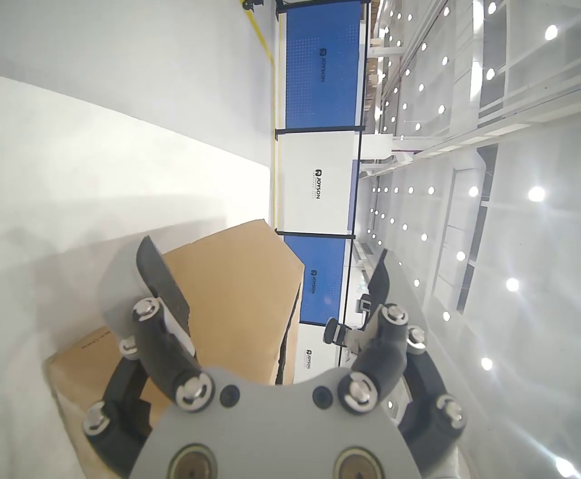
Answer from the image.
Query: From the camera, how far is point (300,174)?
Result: 281.0 centimeters
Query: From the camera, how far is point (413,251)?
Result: 750.8 centimeters
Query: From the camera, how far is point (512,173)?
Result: 436.9 centimeters
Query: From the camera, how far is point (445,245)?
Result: 628.6 centimeters
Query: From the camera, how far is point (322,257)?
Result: 307.4 centimeters
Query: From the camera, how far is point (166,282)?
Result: 9.7 centimeters
